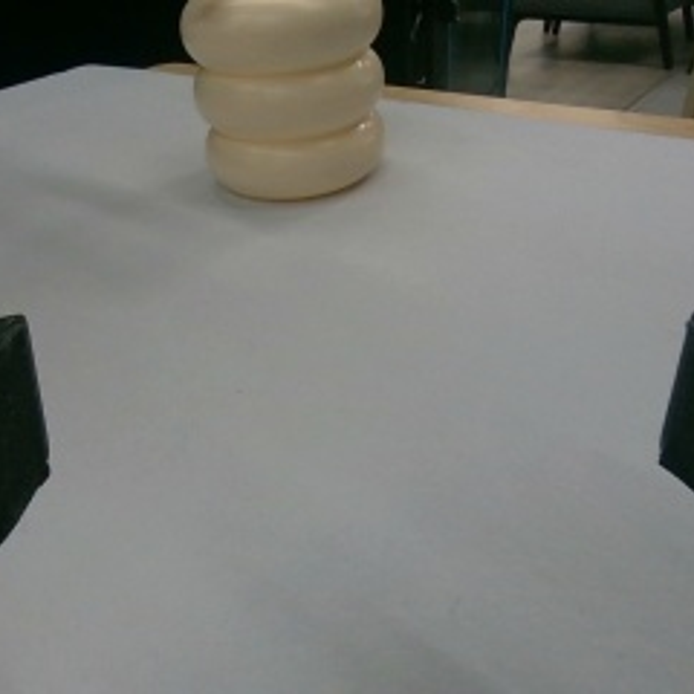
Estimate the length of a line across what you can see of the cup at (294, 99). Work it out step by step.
Actual size ≈ 9.6 cm
Opposite edges: (195, 99), (380, 99)
Size in pixels = 380 - 195 = 185 px
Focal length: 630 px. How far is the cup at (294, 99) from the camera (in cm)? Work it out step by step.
Depth = focal length × actual size / size in pixels = 630 × 9.6 / 185 = 32.7 cm
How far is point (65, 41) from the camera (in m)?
0.804
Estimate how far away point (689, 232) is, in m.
0.273
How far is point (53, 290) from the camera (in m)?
0.287
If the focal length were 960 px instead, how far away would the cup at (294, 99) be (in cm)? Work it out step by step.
Depth = focal length × actual size / size in pixels = 960 × 9.6 / 185 = 49.8 cm
